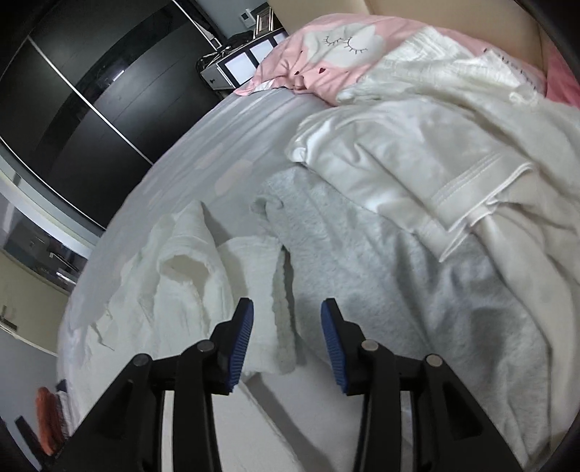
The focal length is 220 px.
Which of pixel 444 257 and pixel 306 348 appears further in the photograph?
pixel 306 348

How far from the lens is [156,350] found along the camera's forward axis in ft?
0.733

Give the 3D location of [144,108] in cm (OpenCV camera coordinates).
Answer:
(-100.2, -95.4, 110.0)

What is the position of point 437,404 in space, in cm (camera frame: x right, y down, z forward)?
(4.5, 4.8, 4.2)

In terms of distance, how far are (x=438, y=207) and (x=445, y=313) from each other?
0.196 feet

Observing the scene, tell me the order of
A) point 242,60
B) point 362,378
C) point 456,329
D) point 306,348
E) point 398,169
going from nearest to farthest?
point 362,378, point 456,329, point 398,169, point 306,348, point 242,60

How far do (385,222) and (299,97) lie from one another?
0.368 m

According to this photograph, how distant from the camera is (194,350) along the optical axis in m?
0.072

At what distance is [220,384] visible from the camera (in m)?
0.064

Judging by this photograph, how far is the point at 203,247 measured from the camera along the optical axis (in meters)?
0.190

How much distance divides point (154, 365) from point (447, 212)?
0.482 ft

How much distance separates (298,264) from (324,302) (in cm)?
7.5

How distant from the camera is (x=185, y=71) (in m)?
1.077

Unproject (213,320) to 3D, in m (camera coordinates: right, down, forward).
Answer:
(-0.071, 0.073, 0.200)

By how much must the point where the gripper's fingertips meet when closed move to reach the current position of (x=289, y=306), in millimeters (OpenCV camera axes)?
(1, 15, 54)

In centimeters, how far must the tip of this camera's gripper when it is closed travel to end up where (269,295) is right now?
5.5

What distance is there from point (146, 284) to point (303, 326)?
0.785 ft

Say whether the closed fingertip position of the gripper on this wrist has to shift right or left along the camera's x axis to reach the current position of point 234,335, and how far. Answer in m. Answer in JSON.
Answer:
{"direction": "left", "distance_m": 0.023}

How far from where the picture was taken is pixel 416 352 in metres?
0.115

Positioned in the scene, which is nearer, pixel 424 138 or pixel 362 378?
pixel 362 378

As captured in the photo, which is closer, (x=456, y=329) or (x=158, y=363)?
(x=158, y=363)

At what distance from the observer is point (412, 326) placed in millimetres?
122

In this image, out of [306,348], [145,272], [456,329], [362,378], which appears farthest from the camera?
[145,272]

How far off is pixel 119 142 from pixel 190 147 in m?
1.218

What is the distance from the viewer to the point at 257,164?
1.010 ft

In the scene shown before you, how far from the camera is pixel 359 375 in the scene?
65 millimetres

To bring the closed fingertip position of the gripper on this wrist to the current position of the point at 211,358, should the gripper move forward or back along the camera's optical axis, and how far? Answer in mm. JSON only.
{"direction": "back", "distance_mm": 58}
